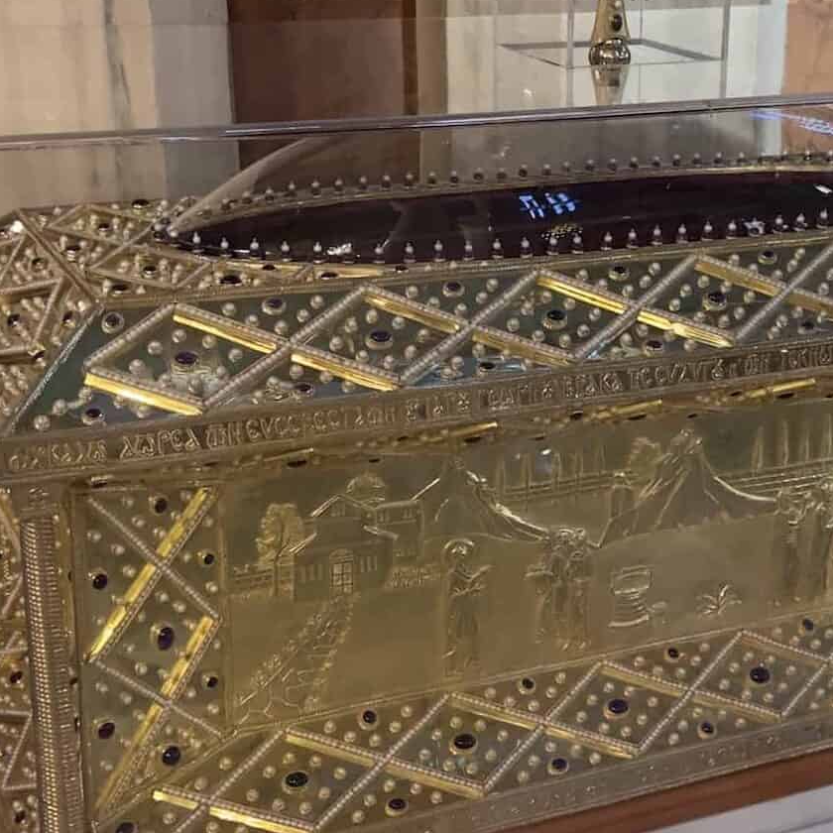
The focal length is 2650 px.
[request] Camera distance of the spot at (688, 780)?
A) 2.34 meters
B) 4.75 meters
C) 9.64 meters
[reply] A
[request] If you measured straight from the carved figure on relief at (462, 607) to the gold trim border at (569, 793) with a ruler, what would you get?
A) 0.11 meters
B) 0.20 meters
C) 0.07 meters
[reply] B
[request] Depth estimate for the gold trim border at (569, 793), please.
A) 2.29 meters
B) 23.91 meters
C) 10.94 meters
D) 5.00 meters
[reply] A
